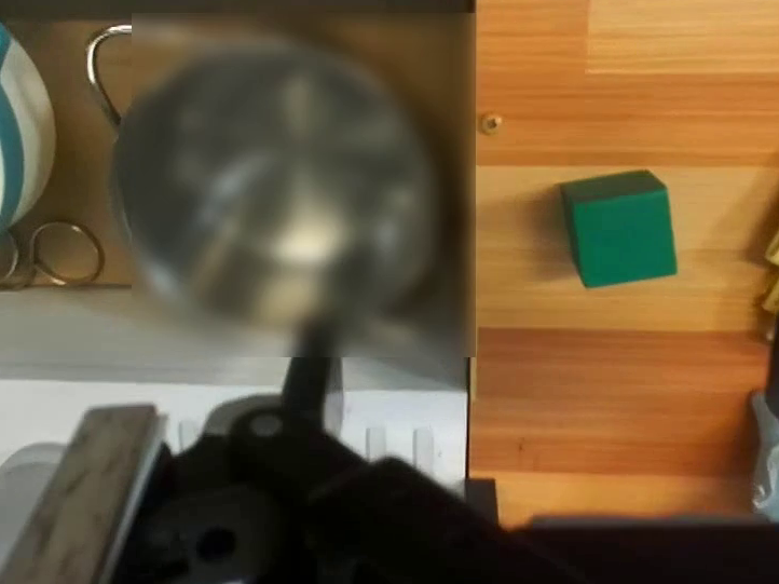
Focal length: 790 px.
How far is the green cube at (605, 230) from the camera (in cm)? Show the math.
Actual size ≈ 3.1 cm
Edge pixels: (569, 236), (671, 221)
Apparent size = sqrt((671 - 569)^2 + (236 - 221)^2) = 103 px
Depth = focal length * actual size / apparent size = 790 * 3.1 / 103 = 23.8 cm
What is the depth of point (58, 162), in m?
0.377
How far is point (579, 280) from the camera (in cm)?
28.0
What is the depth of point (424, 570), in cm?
8.1
